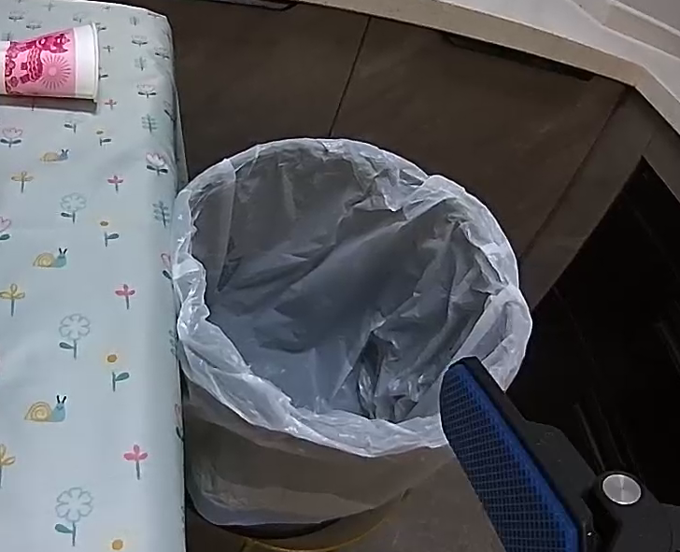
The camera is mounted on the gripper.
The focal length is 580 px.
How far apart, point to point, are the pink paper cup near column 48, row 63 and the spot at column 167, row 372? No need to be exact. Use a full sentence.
A straight line from the pink paper cup near column 48, row 63 to the spot at column 167, row 372 would be 25cm long.
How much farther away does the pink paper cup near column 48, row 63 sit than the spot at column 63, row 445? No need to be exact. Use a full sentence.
How much farther the pink paper cup near column 48, row 63 is than the spot at column 63, row 445 from the camera: 13cm.
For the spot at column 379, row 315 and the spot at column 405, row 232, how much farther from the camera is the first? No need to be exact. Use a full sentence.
From the viewpoint, the spot at column 379, row 315 is farther than the spot at column 405, row 232 by approximately 8cm.
